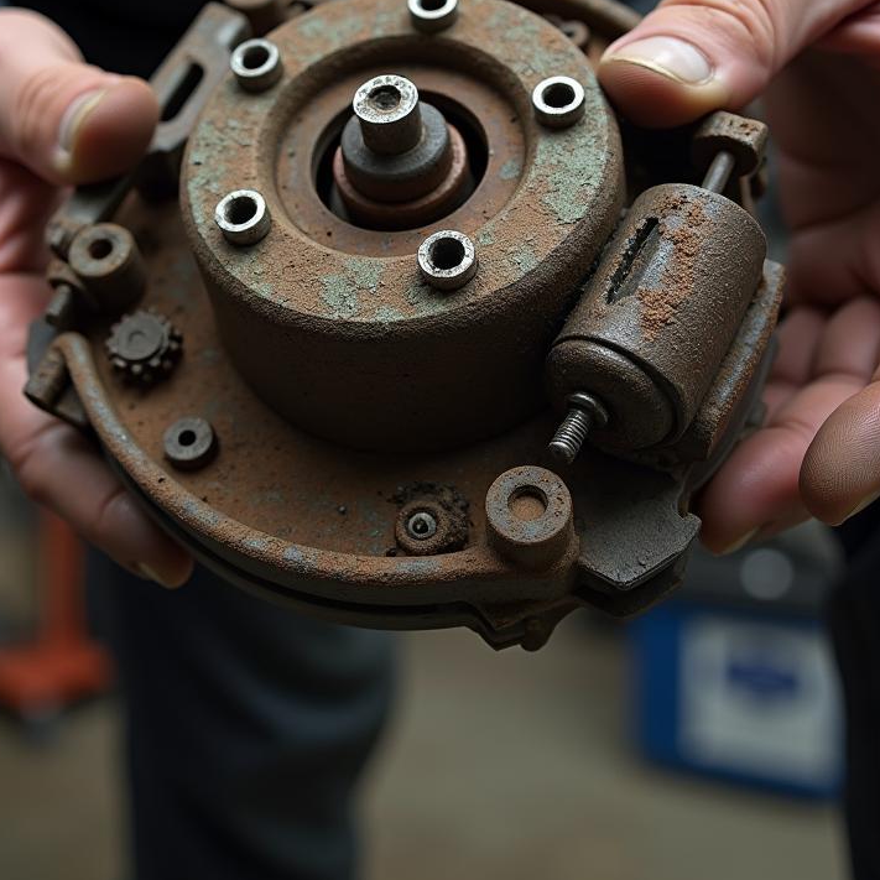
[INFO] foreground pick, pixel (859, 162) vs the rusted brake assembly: The rusted brake assembly.
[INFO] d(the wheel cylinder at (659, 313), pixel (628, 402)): 2.3 centimeters.
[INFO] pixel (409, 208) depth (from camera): 48.5 centimeters.
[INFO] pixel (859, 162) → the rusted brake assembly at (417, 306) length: 19.4 centimeters.
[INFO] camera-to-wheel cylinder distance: 44.5 centimeters.
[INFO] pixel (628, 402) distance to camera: 44.4 centimeters.
